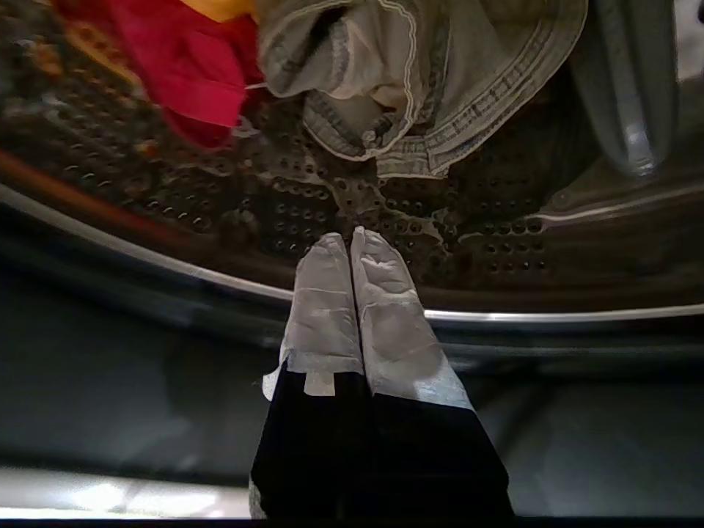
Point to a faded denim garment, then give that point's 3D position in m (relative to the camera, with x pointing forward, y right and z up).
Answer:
(424, 81), at (0.308, 0.045, 0.116)

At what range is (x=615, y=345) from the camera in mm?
229

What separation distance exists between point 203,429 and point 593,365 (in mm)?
183

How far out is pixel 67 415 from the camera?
186mm

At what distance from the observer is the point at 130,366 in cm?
20.5

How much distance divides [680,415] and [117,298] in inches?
9.80

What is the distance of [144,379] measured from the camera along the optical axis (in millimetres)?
208

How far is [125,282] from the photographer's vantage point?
21.2 cm

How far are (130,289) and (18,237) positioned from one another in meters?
0.050

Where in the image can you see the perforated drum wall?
[292,213]

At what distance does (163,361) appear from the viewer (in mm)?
214

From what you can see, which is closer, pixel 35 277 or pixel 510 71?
pixel 35 277

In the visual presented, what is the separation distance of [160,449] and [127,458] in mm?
14

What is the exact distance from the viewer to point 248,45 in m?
0.345

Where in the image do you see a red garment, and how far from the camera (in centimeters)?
[182,67], 32.9 centimeters

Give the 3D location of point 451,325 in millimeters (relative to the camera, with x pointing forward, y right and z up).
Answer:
(251, 50, -31)

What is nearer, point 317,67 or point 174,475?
point 174,475

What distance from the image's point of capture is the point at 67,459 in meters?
0.181

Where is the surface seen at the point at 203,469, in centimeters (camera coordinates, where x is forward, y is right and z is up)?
(20.8, -6.7, -9.2)

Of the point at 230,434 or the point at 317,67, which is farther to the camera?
the point at 317,67
